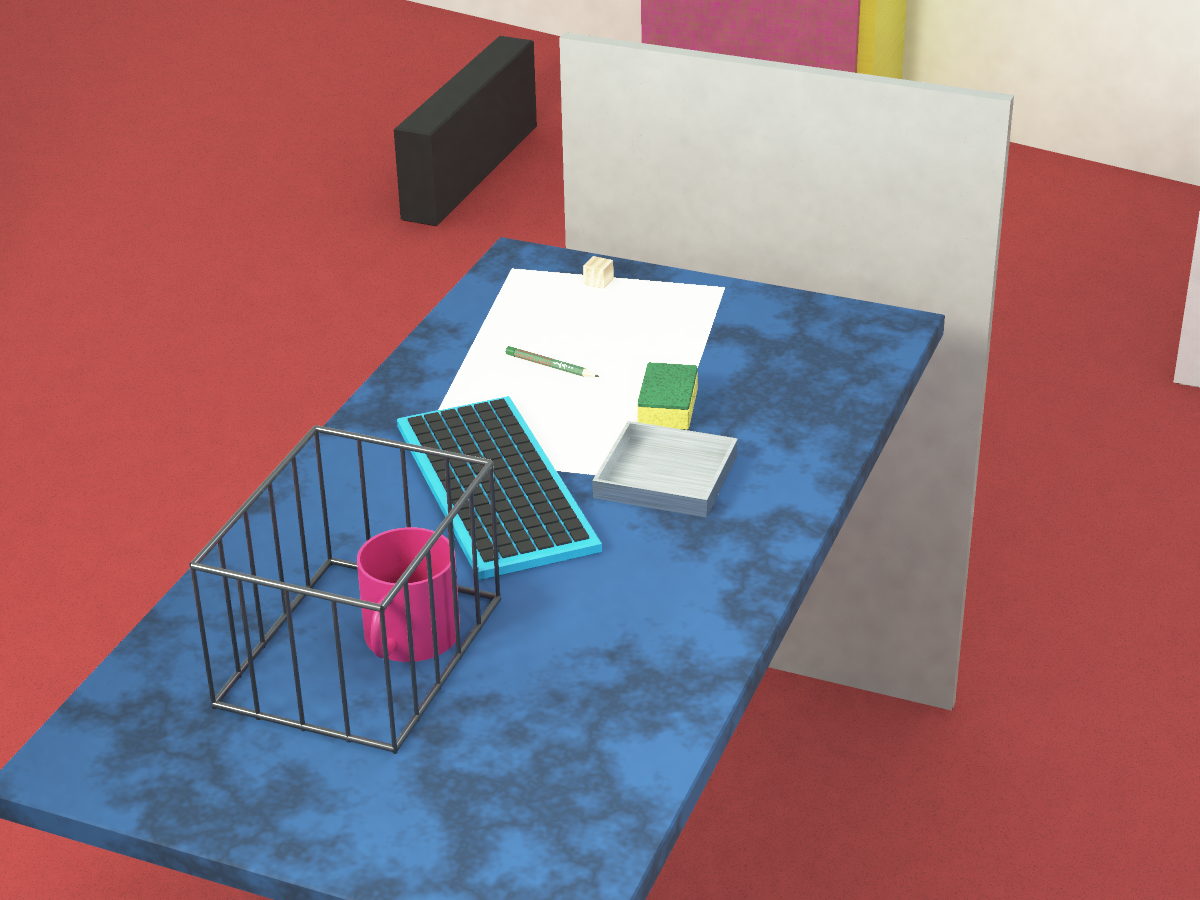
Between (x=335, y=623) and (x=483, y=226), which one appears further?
(x=483, y=226)

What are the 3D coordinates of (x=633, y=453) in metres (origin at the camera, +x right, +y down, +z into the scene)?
(0.036, 0.004, 2.271)

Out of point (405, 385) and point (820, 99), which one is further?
point (820, 99)

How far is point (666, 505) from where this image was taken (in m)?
2.182

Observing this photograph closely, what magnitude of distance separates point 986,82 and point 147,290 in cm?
190.4

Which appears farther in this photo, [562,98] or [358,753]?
[562,98]

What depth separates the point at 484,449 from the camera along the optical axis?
2.258 meters

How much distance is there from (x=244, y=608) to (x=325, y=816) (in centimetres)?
19.5

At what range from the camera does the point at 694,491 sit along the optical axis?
2.209 meters

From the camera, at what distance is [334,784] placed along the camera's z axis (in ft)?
6.061

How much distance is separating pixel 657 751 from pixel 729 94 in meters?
1.134

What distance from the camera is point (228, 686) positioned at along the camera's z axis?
1.951m

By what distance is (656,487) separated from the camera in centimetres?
221.6

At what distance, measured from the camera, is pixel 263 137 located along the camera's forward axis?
4851 millimetres

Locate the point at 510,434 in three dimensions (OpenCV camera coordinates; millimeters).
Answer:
(-97, -17, 2282)

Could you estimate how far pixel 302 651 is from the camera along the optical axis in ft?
6.572

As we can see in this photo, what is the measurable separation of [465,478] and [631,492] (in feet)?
0.577
